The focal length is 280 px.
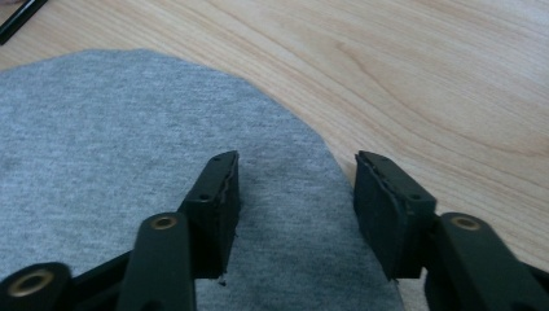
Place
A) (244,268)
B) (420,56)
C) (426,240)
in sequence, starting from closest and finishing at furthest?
(426,240), (244,268), (420,56)

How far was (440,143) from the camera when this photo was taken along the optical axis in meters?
0.11

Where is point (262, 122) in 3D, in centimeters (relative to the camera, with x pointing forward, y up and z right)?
(11.4, 1.3, -0.5)

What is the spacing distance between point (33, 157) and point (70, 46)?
0.06 metres

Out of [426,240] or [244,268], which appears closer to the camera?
[426,240]

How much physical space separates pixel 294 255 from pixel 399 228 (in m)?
0.04

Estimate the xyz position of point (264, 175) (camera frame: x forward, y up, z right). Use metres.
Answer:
(0.108, -0.008, -0.004)

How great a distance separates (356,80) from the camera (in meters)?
0.12

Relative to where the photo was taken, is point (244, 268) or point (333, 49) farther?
point (333, 49)

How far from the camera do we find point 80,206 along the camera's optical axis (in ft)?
0.36

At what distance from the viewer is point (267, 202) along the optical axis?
4.11 inches

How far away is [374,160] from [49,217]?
4.82 inches

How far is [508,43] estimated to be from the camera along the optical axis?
12.5 cm

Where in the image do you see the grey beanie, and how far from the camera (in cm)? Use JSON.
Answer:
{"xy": [131, 144], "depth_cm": 11.4}

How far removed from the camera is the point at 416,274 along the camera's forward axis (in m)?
0.07

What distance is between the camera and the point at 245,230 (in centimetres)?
9.8

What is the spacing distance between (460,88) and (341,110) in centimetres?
5.3

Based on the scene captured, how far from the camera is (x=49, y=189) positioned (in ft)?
0.37
